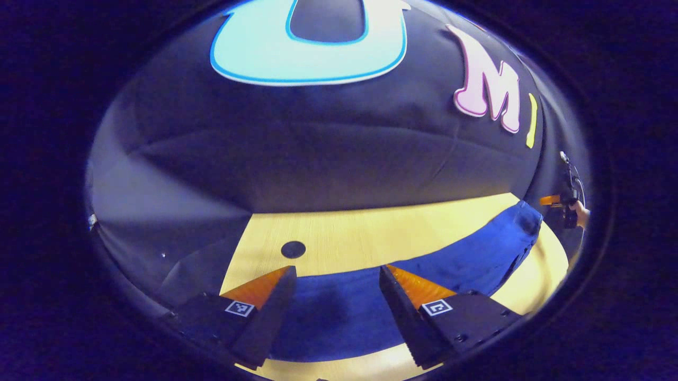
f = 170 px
The front-to-back separation from the spot at (314,70) back to the spot at (220,198) is 120 mm.
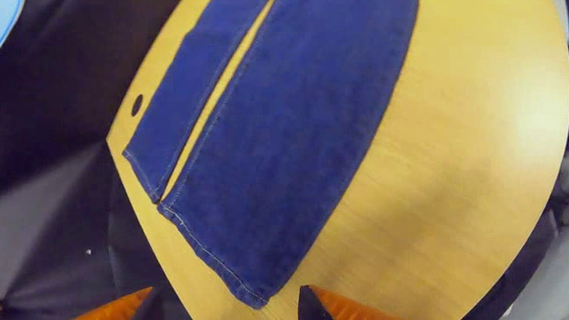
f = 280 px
The front-to-back separation from the spot at (362,48) back to the spot at (217,177) is 58 mm.
